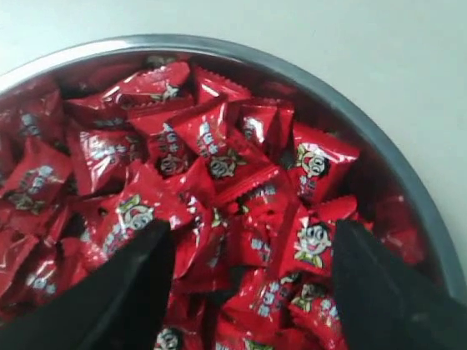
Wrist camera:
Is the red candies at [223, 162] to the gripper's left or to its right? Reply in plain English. The side of the gripper that the red candies at [223, 162] is on is the left.
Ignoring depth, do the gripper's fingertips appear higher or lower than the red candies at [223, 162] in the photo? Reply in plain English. In the photo, the gripper's fingertips appear lower than the red candies at [223, 162].
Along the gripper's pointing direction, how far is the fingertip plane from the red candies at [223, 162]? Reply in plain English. The fingertips would come level with the red candies at [223, 162] after a forward move of 2.1 inches.
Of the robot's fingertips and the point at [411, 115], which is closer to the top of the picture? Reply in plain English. The point at [411, 115] is closer to the top edge than the robot's fingertips.
